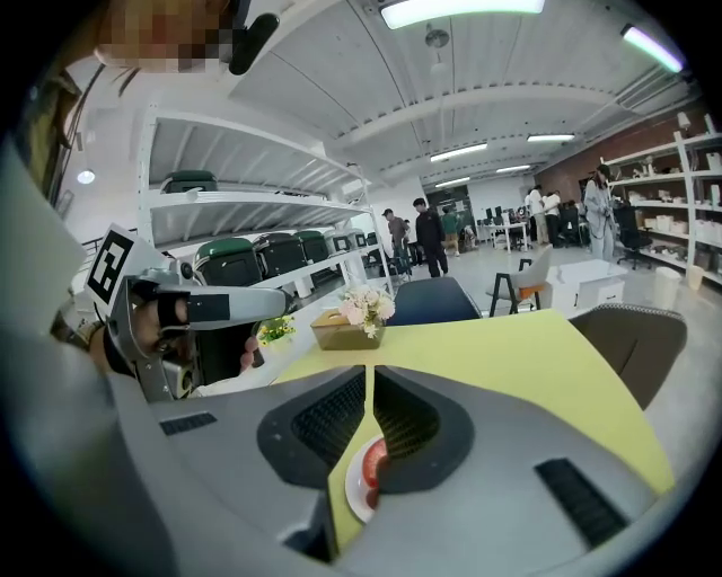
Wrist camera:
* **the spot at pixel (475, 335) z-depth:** 15.9 inches
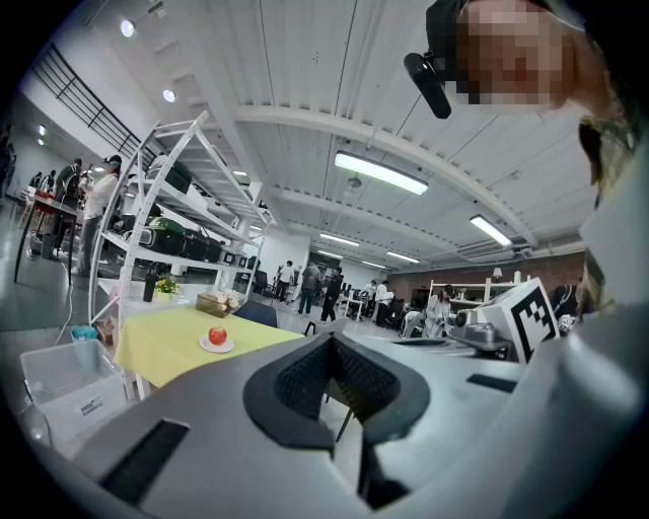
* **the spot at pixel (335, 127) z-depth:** 51.7 inches
